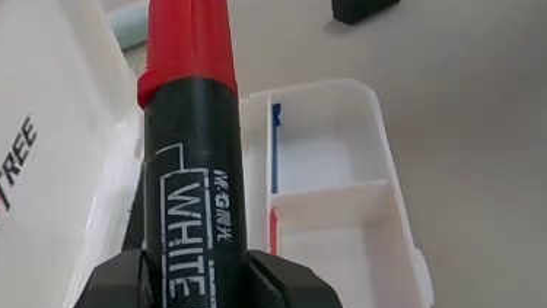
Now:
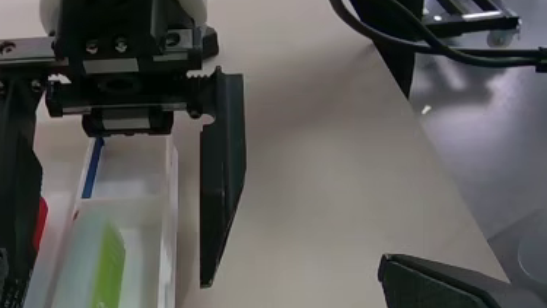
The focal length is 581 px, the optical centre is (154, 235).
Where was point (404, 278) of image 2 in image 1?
on the gripper
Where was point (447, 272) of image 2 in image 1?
on the gripper
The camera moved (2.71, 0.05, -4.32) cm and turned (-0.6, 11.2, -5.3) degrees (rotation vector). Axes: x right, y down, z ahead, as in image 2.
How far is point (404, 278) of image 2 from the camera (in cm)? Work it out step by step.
Match in image 1: it moves with the camera, so can't triangulate
Estimated depth: about 9.3 cm
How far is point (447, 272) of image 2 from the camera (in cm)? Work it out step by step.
Match in image 1: it moves with the camera, so can't triangulate
Estimated depth: about 8.4 cm
